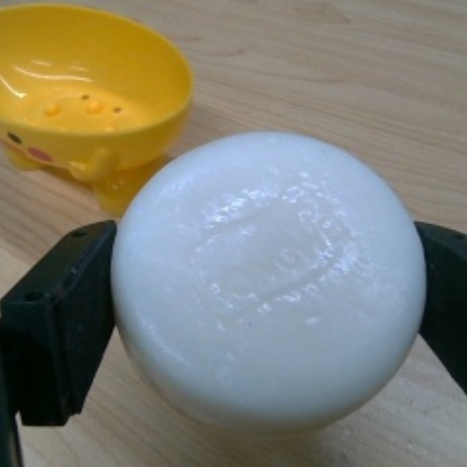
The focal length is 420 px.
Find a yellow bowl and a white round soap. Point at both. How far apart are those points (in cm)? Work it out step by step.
Yellow bowl: at (69, 80), depth ~ 21.2 cm
White round soap: at (269, 263), depth ~ 7.8 cm
Difference in the image plane ~ 12.0 cm
Depth difference = 21.2 - 7.8 = 13.4 cm
Total distance = sqrt(difference in the image plane**2 + depth difference**2) = sqrt(12.0**2 + 13.4**2) = 18.0 cm
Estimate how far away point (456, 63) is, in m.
0.249
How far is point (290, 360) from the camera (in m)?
0.072
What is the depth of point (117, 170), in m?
0.173
